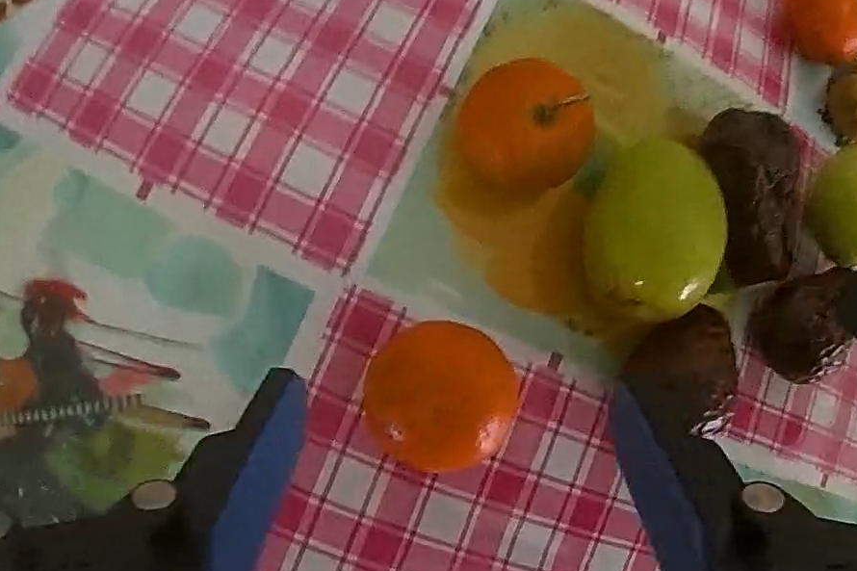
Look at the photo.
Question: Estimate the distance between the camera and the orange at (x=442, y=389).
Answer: about 12.5 cm

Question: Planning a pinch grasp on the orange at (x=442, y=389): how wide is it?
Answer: about 3.4 cm

